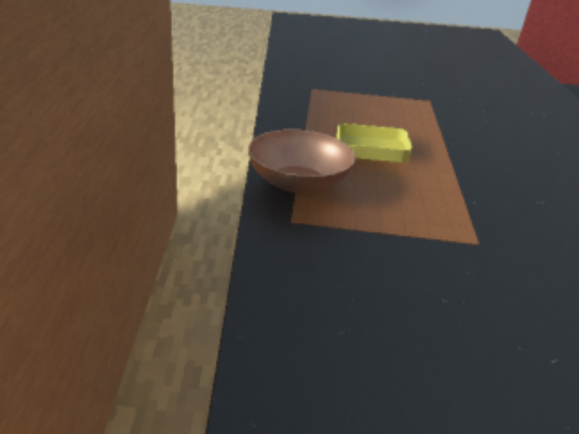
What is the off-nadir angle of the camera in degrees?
59°
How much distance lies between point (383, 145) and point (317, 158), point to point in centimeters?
15.2 cm
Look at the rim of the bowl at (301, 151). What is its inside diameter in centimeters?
14.6 cm
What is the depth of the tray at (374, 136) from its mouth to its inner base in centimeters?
1.9 cm
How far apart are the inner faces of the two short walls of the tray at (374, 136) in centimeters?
11.3 cm
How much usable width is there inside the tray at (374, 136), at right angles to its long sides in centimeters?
8.4 cm
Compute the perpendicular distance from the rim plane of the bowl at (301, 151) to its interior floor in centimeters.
4.3 cm
